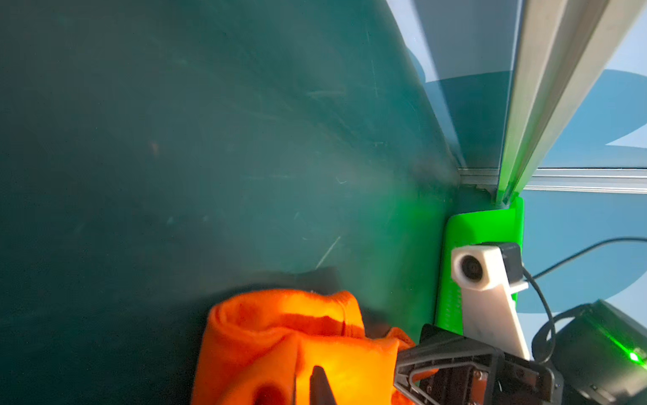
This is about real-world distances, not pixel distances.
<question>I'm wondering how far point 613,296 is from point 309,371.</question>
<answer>about 70 cm</answer>
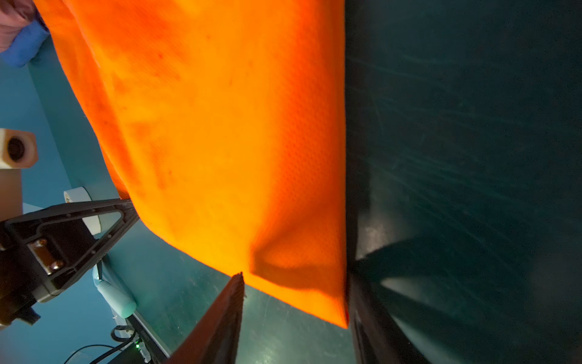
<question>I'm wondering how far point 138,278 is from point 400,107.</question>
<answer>about 41 cm</answer>
